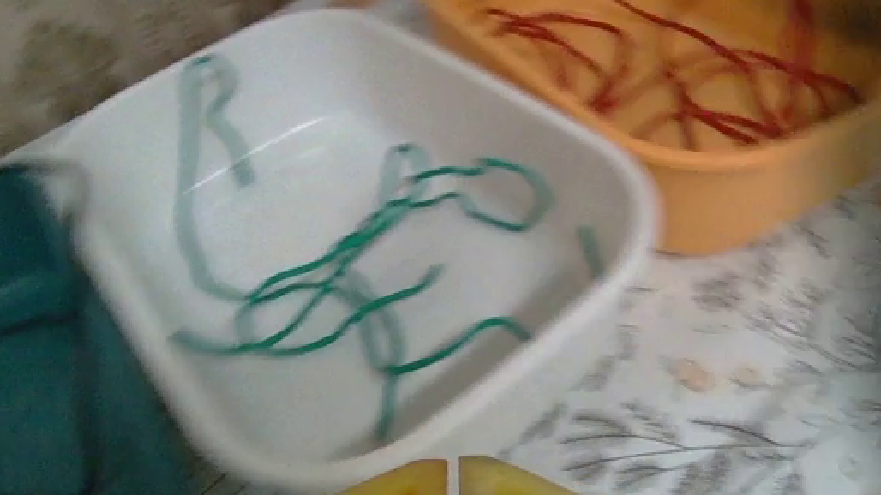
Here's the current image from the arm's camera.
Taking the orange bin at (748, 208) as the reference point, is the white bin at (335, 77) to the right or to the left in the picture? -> left
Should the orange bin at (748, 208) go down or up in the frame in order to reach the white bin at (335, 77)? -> up
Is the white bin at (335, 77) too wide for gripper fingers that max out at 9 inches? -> no
